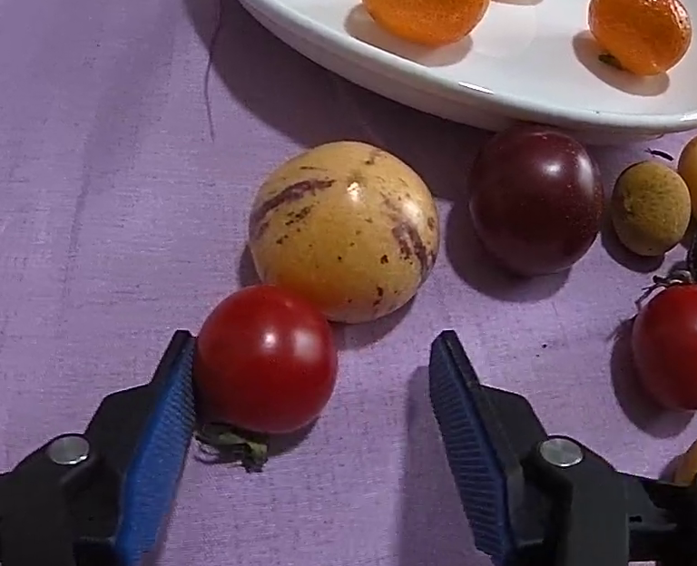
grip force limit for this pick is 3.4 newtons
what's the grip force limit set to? 3.4 newtons
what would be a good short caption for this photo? gripper reaching among colorful fruit
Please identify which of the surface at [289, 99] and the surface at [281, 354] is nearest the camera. the surface at [281, 354]
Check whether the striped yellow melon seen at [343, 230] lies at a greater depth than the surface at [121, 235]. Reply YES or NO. NO
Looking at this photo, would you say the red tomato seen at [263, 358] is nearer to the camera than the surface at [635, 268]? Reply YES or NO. YES
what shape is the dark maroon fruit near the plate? it's round, like a slightly stretched ball.
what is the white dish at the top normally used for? it's normally used for holding or serving food.
